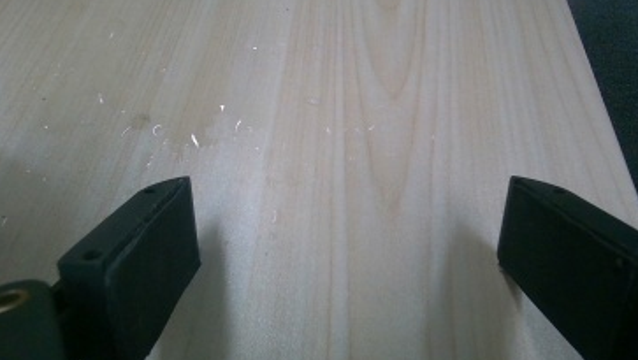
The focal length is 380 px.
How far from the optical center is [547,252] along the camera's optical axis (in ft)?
0.256

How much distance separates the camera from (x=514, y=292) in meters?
0.103

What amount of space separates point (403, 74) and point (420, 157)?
3.4cm

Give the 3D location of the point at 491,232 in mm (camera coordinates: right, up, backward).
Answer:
(49, -15, -111)

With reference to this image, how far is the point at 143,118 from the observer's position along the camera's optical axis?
12.4cm

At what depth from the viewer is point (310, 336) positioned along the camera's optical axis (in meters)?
0.096

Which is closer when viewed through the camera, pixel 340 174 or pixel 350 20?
pixel 340 174

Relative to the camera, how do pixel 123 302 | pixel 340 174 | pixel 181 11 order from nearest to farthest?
pixel 123 302, pixel 340 174, pixel 181 11

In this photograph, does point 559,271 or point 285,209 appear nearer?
point 559,271

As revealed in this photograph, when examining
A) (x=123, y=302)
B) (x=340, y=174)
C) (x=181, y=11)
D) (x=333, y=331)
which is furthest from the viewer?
(x=181, y=11)

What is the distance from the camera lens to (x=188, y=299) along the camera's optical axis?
98 mm

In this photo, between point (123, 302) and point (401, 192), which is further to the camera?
point (401, 192)

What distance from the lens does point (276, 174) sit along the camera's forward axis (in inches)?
4.58

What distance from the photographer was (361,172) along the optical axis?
0.118 metres

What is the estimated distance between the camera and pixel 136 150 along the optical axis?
0.389 feet

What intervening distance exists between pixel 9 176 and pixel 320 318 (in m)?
0.102

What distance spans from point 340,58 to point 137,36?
7.7cm

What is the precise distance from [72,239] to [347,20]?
4.76 inches

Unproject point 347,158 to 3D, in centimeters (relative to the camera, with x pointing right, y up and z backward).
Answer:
(0.9, 0.7, -12.0)

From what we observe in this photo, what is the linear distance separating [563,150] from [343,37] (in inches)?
3.36

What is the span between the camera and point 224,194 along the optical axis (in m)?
0.113

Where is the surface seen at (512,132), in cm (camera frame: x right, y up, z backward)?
(6.4, 1.6, -12.7)

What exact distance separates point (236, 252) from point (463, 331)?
0.063 m
